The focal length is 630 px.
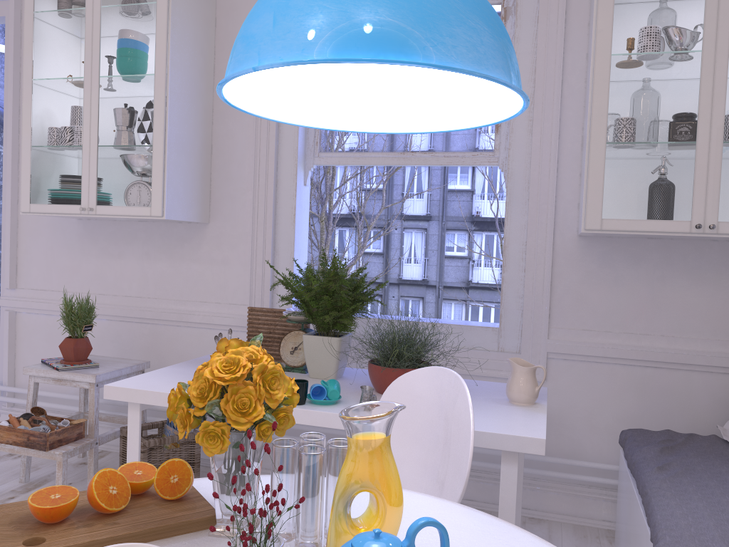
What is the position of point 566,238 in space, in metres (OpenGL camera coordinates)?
(0.88, 0.15, -2.75)

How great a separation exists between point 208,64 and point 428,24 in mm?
2498

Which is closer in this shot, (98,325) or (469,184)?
(98,325)

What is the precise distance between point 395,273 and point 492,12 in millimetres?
5399

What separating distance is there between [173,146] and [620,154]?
1917 millimetres

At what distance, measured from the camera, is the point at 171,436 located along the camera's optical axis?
9.20 ft

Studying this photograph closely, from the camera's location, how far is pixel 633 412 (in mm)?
2691

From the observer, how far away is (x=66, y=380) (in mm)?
2841

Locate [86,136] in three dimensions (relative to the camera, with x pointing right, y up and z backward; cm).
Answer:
(-131, 65, -297)

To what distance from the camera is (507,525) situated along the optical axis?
47.4 inches

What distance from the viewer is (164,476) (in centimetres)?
121

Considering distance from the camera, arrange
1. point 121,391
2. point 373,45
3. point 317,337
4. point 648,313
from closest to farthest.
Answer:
1. point 373,45
2. point 121,391
3. point 317,337
4. point 648,313

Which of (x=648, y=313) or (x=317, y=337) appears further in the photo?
(x=648, y=313)

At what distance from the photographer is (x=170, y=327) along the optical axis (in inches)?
131

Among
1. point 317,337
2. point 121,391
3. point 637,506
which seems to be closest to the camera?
point 637,506

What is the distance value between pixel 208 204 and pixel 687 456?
2388 mm

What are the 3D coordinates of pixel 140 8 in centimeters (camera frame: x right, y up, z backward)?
(-102, 120, -287)

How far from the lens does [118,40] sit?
9.53 feet

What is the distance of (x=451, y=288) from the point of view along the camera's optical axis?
246 inches

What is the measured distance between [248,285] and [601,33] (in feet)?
6.37

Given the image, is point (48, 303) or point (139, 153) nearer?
point (139, 153)

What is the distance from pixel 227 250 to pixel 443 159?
117 centimetres

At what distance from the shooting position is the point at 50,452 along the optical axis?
8.56 feet
